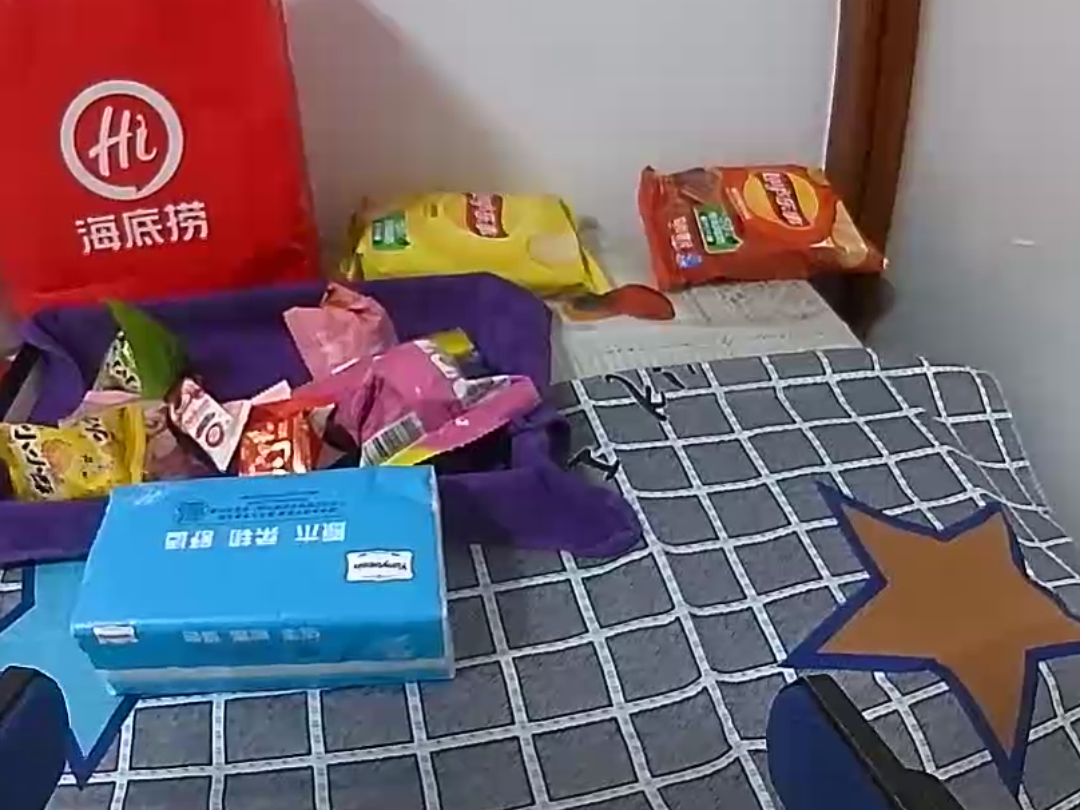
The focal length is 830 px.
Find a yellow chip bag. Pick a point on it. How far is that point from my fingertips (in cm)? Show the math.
Where the fingertips would meet: pixel (425, 667), depth ≈ 12.9 cm
Yellow chip bag: pixel (524, 239), depth ≈ 57.8 cm
Forward = object depth - fingertip depth = 57.8 - 12.9 = 44.9 cm
Right of the fingertips ≈ 7.5 cm
Down from the fingertips ≈ -18.1 cm
Straight-line distance = sqrt(forward^2 + right^2 + down^2) = sqrt(44.9^2 + 7.5^2 + (-18.1)^2) = 49.0 cm
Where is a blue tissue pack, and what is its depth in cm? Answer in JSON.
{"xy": [309, 578], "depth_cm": 32.1}
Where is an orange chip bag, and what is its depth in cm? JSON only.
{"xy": [739, 221], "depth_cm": 58.7}
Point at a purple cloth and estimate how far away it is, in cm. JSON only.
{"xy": [509, 487], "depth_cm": 38.7}
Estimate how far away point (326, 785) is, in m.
0.308
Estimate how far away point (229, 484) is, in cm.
36.2
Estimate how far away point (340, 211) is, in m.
0.658
